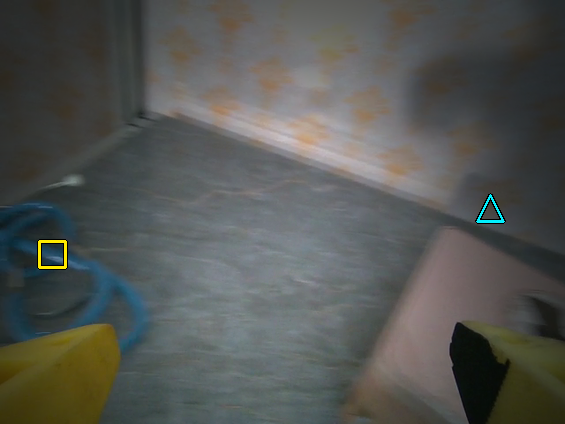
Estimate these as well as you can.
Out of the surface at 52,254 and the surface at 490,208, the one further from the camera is the surface at 490,208.
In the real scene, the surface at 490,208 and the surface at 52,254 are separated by 540 mm, point to point.
